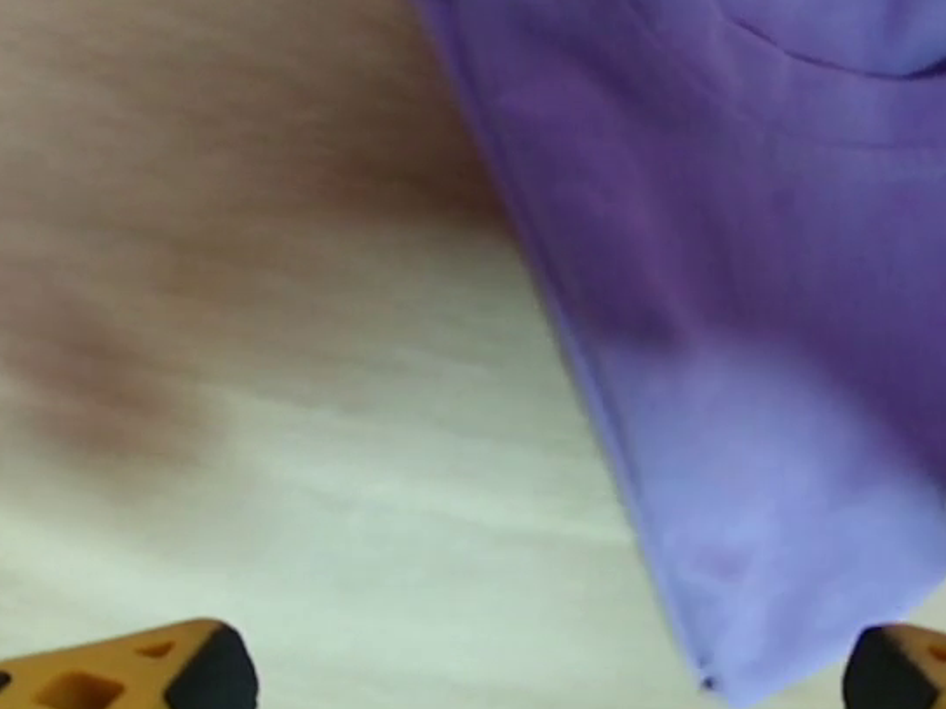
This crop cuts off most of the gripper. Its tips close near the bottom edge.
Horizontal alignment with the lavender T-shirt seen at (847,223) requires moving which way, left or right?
Right

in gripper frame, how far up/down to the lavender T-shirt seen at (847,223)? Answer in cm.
Up: 3.7 cm

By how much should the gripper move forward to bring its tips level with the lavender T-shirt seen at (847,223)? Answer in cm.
7.4 cm

